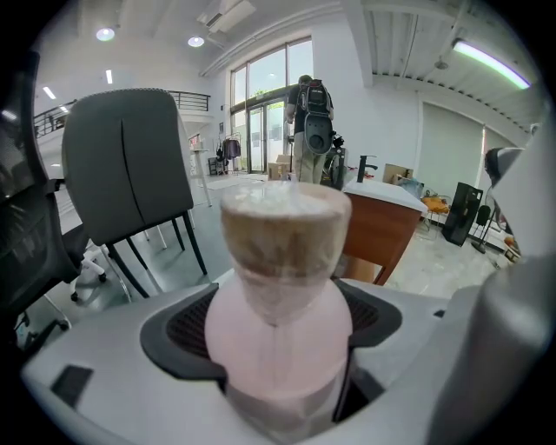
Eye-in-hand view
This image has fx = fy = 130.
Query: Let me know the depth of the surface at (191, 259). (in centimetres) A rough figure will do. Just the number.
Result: 81
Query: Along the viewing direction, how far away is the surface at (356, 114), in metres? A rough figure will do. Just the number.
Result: 2.13
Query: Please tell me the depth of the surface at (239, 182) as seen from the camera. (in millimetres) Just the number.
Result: 3503
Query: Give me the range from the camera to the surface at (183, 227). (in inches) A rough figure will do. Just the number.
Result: 47
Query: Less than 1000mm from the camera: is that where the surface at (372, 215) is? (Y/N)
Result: Y
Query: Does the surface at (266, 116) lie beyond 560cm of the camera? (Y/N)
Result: N
